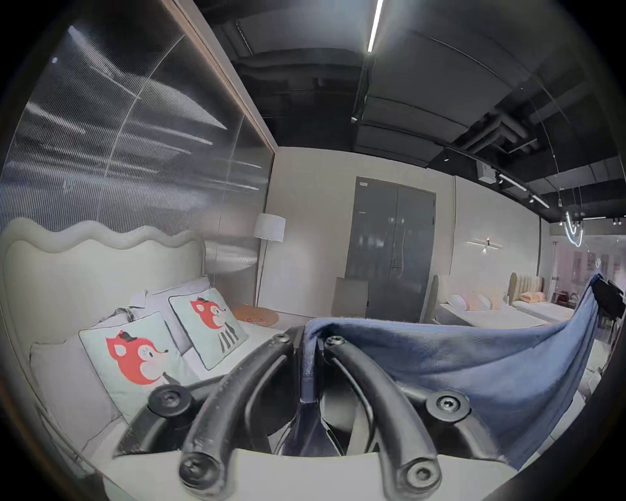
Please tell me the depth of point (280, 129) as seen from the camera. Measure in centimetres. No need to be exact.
285
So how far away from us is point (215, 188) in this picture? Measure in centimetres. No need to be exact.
147
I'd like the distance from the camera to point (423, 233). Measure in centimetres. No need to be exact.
269
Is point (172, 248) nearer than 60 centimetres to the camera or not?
no
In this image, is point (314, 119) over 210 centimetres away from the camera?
yes
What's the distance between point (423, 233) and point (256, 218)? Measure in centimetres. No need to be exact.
264
